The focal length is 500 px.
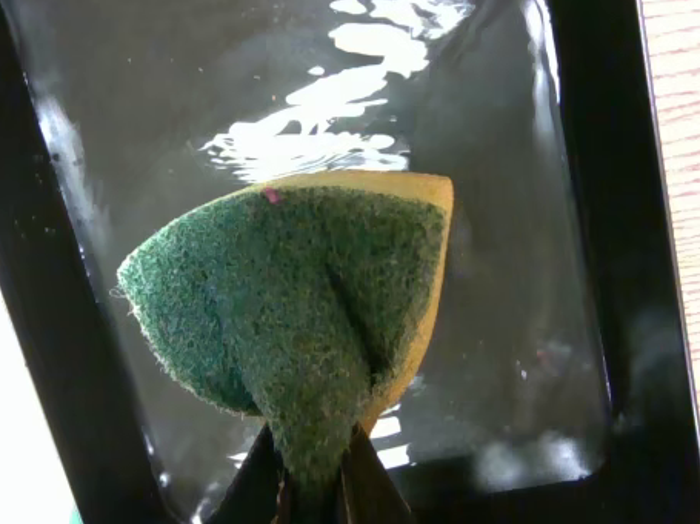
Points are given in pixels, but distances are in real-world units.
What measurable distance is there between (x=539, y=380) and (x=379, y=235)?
11.7cm

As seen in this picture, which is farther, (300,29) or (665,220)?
(300,29)

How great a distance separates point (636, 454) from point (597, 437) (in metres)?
0.013

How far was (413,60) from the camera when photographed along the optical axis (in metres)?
0.161

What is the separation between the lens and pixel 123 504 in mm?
170

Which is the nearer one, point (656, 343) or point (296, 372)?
point (296, 372)

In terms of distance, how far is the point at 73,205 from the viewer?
0.171 metres

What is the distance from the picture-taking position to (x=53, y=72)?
0.540 feet

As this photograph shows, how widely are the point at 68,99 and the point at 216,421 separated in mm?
129

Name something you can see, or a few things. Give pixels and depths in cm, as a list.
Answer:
- black tray (5, 208): 14.6 cm
- folded sponge (283, 291): 9.0 cm

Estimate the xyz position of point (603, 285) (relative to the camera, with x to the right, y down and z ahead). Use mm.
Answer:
(81, 7, 166)

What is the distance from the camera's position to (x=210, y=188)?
171 millimetres

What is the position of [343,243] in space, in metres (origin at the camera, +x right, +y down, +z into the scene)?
(-0.001, -0.003, 0.090)

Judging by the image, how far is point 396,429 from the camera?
7.26 inches

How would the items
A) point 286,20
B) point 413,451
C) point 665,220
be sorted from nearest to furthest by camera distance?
point 665,220 → point 286,20 → point 413,451

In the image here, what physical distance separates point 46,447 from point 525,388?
0.184 metres

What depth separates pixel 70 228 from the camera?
17.1 centimetres

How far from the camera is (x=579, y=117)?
15.7cm
